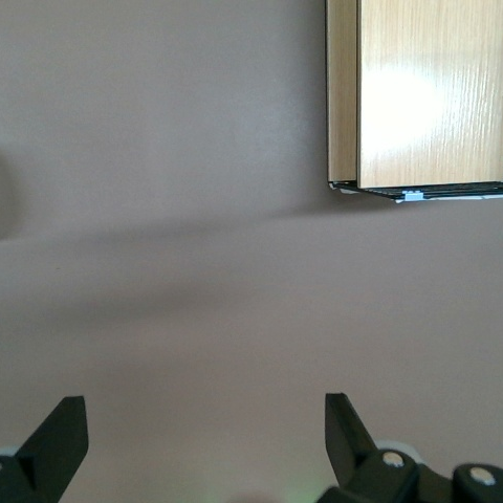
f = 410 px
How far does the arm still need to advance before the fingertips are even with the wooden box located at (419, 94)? 276 millimeters forward.
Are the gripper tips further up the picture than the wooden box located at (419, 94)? No.
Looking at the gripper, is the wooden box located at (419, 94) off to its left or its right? For the wooden box located at (419, 94), it's right.
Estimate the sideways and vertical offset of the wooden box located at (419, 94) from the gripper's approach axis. Go 195 millimeters right and 179 millimeters up.
